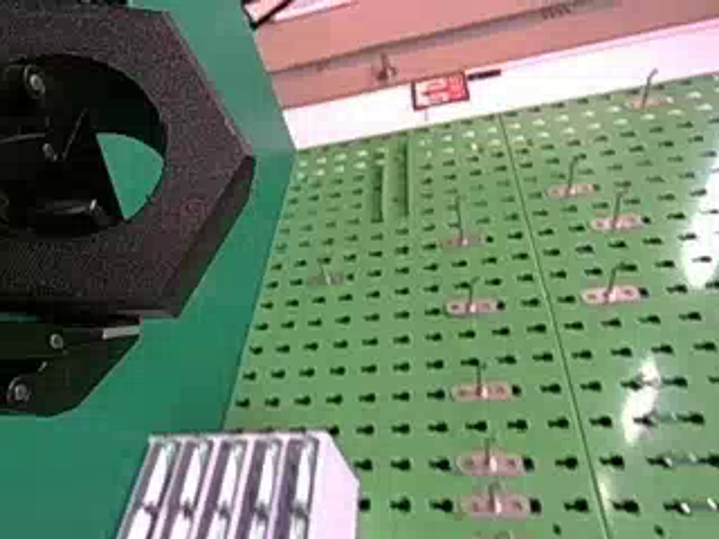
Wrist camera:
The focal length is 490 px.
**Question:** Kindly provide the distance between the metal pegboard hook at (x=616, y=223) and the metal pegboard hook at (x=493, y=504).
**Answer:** approx. 20.1 inches

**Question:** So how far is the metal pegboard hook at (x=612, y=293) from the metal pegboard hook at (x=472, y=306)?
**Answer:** approx. 7.9 inches

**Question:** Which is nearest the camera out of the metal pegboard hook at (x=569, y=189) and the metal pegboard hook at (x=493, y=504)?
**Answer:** the metal pegboard hook at (x=493, y=504)

